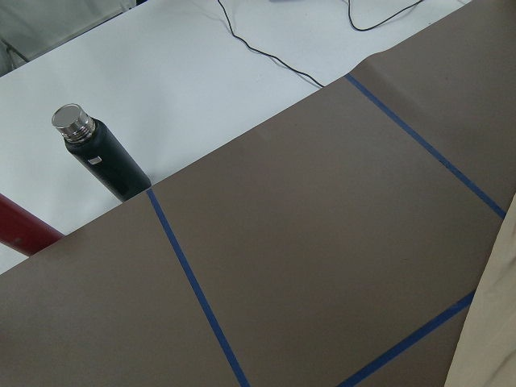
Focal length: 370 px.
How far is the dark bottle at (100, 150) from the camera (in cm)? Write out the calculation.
True size ≈ 6.6 cm
Opposite edges: (85, 166), (115, 137)
Apparent size = sqrt((115 - 85)^2 + (166 - 137)^2) = 42 px
Distance = focal length * true size / apparent size = 370 * 6.6 / 42 = 58.1 cm
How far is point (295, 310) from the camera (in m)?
0.487
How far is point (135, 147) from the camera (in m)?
0.815
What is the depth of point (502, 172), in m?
0.528
